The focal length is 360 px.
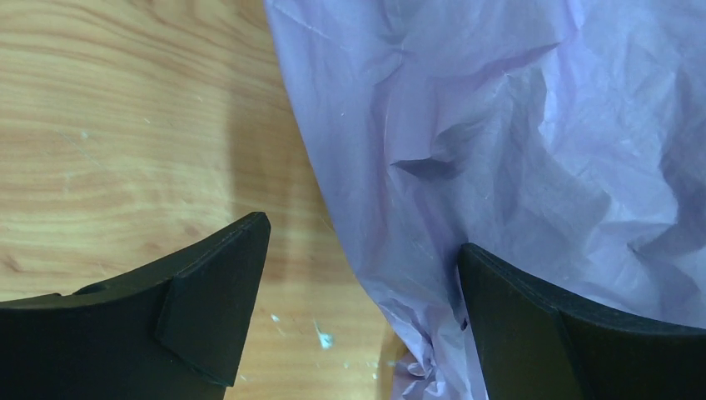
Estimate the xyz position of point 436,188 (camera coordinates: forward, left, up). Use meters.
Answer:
(0.155, -0.033, 0.006)

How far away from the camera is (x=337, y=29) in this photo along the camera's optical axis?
140mm

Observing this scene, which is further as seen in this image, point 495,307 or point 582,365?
point 495,307

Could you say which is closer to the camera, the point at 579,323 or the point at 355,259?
the point at 579,323

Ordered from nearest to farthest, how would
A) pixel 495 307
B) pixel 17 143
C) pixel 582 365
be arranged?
pixel 582 365, pixel 495 307, pixel 17 143

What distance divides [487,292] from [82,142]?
0.164m

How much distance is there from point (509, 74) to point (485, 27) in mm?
22

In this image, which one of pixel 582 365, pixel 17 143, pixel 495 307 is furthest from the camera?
pixel 17 143

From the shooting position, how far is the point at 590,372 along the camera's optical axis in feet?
0.207

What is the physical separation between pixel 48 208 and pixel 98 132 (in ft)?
0.135

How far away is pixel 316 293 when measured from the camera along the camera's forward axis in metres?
0.176

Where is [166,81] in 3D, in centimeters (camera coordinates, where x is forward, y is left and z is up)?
(14.0, 7.6, 4.8)

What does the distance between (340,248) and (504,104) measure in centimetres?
9.6

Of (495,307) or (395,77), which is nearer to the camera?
(495,307)

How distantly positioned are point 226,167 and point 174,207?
1.15 inches

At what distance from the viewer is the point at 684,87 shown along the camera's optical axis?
162mm

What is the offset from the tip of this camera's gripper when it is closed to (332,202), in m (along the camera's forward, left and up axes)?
(0.006, 0.011, 0.019)

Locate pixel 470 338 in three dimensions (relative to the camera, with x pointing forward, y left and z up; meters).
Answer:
(0.156, -0.049, -0.059)

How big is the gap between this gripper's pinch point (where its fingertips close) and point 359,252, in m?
0.009

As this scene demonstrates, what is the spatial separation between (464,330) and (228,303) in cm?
10.0

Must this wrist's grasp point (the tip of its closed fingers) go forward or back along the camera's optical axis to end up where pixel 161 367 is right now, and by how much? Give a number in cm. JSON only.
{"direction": "back", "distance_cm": 7.3}

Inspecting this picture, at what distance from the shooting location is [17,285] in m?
0.158

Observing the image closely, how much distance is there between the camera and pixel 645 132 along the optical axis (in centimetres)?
16.6

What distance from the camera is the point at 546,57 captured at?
150 mm

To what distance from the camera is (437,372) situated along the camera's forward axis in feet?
0.567

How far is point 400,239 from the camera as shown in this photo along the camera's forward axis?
152 millimetres

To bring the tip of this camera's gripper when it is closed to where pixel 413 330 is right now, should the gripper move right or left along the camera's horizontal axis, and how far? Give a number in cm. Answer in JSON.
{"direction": "right", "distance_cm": 2.5}
